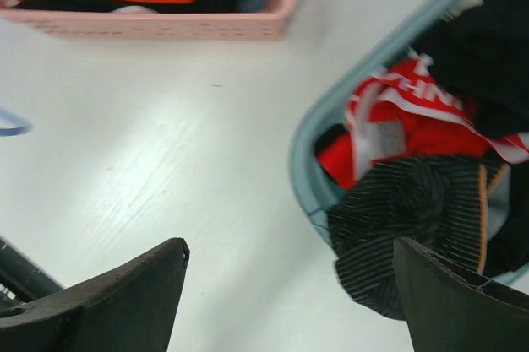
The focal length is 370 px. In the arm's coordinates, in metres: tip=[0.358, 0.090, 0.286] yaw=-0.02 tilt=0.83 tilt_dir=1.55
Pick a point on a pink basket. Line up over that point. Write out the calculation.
Pink basket: pixel (263, 24)
Spot straight below the gripper: (290, 204)
Gap right in the picture ≈ -0.027 m
Gap up in the picture ≈ 0.182 m
Picture right, in the arm's axes = (cos(yaw), sin(yaw)) = (cos(-0.02), sin(-0.02)) = (1.000, -0.020)
Picture up, in the arm's axes = (-sin(yaw), cos(yaw)) = (0.020, 1.000)
Move = gap right * picture right + gap up * picture up = -0.027 * (1.000, -0.020) + 0.182 * (0.020, 1.000) = (-0.023, 0.183) m
Target = tip + move = (0.358, 0.090) + (-0.023, 0.183) = (0.335, 0.273) m
Distance to move = sqrt((-0.023)^2 + 0.183^2) = 0.184 m
Already lined up (within 0.02 m)? 0.184 >= 0.02, so no
